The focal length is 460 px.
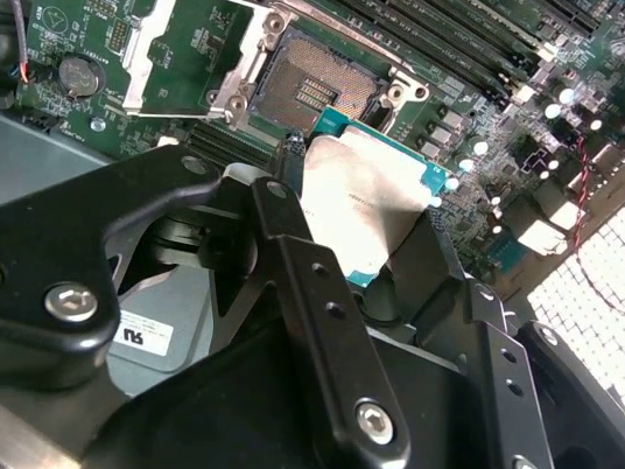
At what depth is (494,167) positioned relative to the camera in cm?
26.7

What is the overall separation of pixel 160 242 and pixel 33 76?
0.623ft

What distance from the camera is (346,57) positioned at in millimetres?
230

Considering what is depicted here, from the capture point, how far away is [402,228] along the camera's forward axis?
159 mm

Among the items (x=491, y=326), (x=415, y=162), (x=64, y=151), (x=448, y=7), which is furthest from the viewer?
(x=64, y=151)

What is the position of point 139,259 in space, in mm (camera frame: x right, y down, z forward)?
(-39, 6, 104)

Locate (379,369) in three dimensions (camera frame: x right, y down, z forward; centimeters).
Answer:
(1.1, 2.1, 7.4)

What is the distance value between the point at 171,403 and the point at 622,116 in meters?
0.275

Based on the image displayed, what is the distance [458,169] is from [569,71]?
7.5 cm

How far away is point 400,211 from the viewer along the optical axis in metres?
0.155

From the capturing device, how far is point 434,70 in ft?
0.769

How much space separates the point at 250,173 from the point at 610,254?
20.3 centimetres

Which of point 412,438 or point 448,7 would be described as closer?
point 412,438

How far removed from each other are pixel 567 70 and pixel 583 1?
1.29 inches

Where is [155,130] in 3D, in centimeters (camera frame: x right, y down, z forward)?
(-8.8, -5.9, 26.0)

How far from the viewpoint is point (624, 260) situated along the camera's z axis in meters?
0.225

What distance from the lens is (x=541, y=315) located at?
0.259 metres

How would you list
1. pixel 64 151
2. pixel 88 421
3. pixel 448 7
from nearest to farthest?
pixel 88 421 → pixel 448 7 → pixel 64 151

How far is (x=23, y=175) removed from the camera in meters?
0.231

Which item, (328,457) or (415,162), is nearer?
(328,457)

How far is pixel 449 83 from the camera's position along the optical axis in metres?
0.238

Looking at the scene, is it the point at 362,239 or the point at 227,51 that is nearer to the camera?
the point at 362,239

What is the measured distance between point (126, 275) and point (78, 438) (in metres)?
0.046
